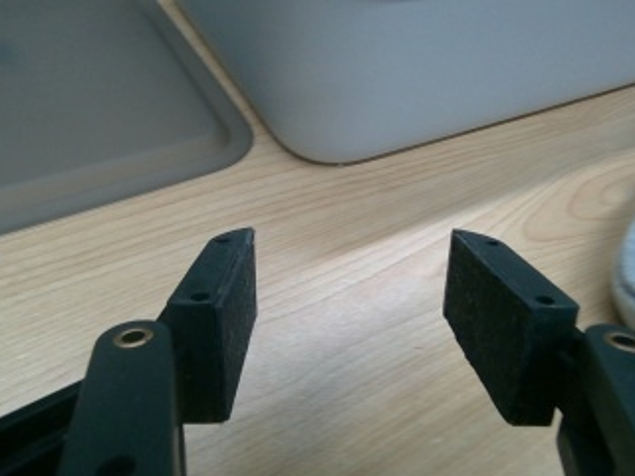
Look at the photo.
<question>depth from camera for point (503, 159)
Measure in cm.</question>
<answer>In camera coordinates, point (503, 159) has a depth of 21.2 centimetres.</answer>
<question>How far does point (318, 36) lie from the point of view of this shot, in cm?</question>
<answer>The camera is separated from point (318, 36) by 14.9 centimetres.</answer>
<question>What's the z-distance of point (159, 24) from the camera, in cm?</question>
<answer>The distance between the lens and point (159, 24) is 26.3 centimetres.</answer>
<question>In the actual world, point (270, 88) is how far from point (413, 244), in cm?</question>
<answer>The direct distance between point (270, 88) and point (413, 244) works out to 8.9 centimetres.</answer>
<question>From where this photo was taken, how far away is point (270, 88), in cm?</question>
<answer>In camera coordinates, point (270, 88) has a depth of 18.3 centimetres.</answer>
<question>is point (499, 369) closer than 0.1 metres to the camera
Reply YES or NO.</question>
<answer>YES</answer>
